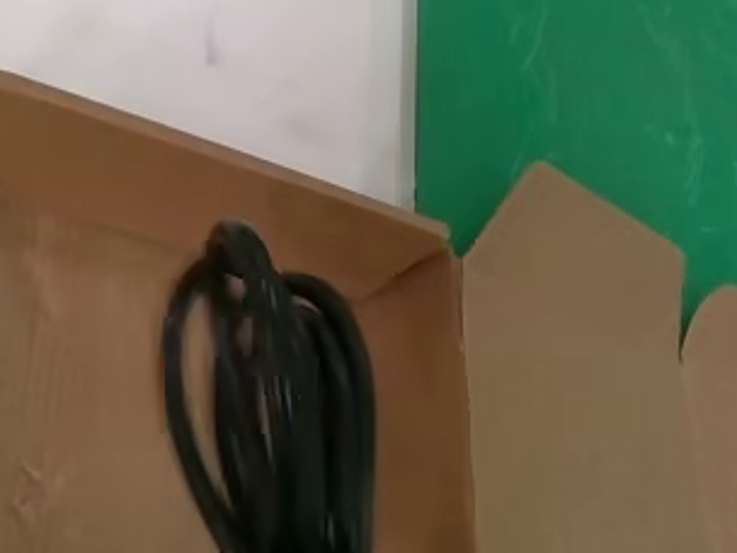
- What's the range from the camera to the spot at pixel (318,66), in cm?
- 40.8 cm.
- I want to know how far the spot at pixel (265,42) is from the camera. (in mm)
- 393 mm.
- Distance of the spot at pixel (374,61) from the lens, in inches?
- 17.0 in.
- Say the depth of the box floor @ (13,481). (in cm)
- 26.7 cm.
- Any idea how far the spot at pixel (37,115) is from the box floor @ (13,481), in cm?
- 10.6 cm.
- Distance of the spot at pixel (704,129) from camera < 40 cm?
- No.
